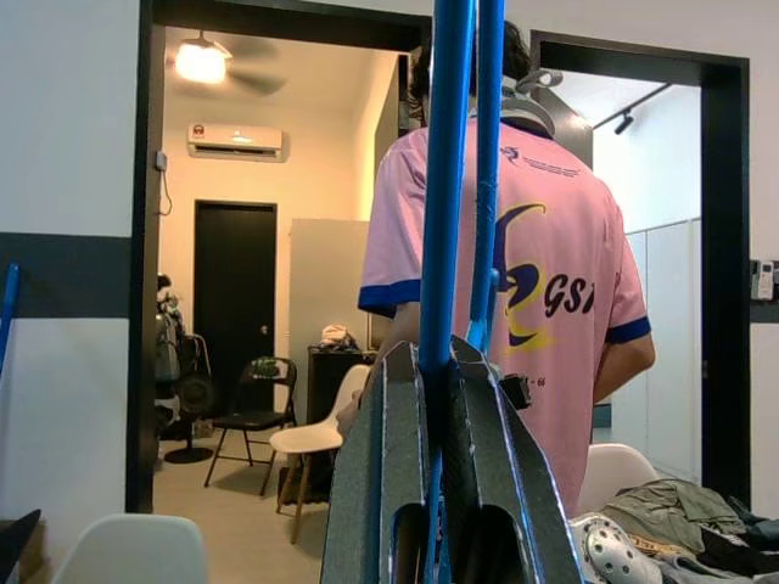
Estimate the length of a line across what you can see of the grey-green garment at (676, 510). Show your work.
Real size: about 13.2 cm
Opposite edges: (667, 543), (685, 481)
Apparent size = sqrt((685 - 667)^2 + (543 - 481)^2) = 65 px
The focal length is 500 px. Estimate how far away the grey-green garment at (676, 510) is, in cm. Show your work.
Depth = focal length * real size / apparent size = 500 * 13.2 / 65 = 101.5 cm
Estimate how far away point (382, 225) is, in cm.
76.9
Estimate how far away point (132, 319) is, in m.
1.620
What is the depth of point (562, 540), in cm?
6.1
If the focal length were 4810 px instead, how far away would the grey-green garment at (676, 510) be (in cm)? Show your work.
Depth = focal length * real size / apparent size = 4810 * 13.2 / 65 = 976.8 cm
